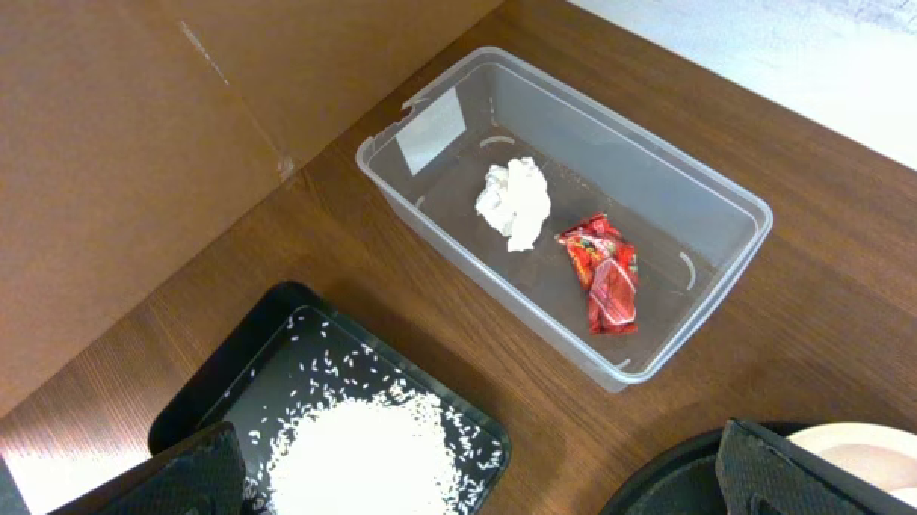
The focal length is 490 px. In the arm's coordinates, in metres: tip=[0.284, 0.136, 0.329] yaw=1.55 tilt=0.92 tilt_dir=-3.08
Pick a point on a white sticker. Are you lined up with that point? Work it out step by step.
White sticker: pixel (438, 126)
Spot straight below the gripper: (528, 500)
Offset right in the picture: about -0.080 m
Offset up in the picture: about 0.345 m
Picture right, in the arm's axes = (cos(yaw), sin(yaw)) = (cos(1.55), sin(1.55)) = (0.021, 1.000)
Picture up, in the arm's axes = (-sin(yaw), cos(yaw)) = (-1.000, 0.021)
Move = offset right * picture right + offset up * picture up = -0.080 * (0.021, 1.000) + 0.345 * (-1.000, 0.021) = (-0.347, -0.073) m
Target = tip + move = (0.284, 0.136) + (-0.347, -0.073) = (-0.063, 0.063) m
Length of the move = sqrt((-0.347)^2 + (-0.073)^2) = 0.355 m
Lined up (within 0.02 m)? 0.355 >= 0.02, so no
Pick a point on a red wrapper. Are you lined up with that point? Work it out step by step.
Red wrapper: pixel (602, 254)
Spot straight below the gripper: (528, 500)
Offset right in the picture: about 0.074 m
Offset up in the picture: about 0.204 m
Picture right, in the arm's axes = (cos(yaw), sin(yaw)) = (cos(1.55), sin(1.55)) = (0.021, 1.000)
Picture up, in the arm's axes = (-sin(yaw), cos(yaw)) = (-1.000, 0.021)
Move = offset right * picture right + offset up * picture up = 0.074 * (0.021, 1.000) + 0.204 * (-1.000, 0.021) = (-0.202, 0.078) m
Target = tip + move = (0.284, 0.136) + (-0.202, 0.078) = (0.082, 0.214) m
Length of the move = sqrt((-0.202)^2 + 0.078^2) = 0.217 m
Lined up (within 0.02 m)? 0.217 >= 0.02, so no
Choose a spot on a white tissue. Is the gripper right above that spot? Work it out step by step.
White tissue: pixel (511, 201)
Spot straight below the gripper: (528, 500)
Offset right in the picture: about -0.008 m
Offset up in the picture: about 0.263 m
Picture right, in the arm's axes = (cos(yaw), sin(yaw)) = (cos(1.55), sin(1.55)) = (0.021, 1.000)
Picture up, in the arm's axes = (-sin(yaw), cos(yaw)) = (-1.000, 0.021)
Move = offset right * picture right + offset up * picture up = -0.008 * (0.021, 1.000) + 0.263 * (-1.000, 0.021) = (-0.263, -0.002) m
Target = tip + move = (0.284, 0.136) + (-0.263, -0.002) = (0.021, 0.134) m
Length of the move = sqrt((-0.263)^2 + (-0.002)^2) = 0.263 m
Lined up (within 0.02 m)? 0.263 >= 0.02, so no
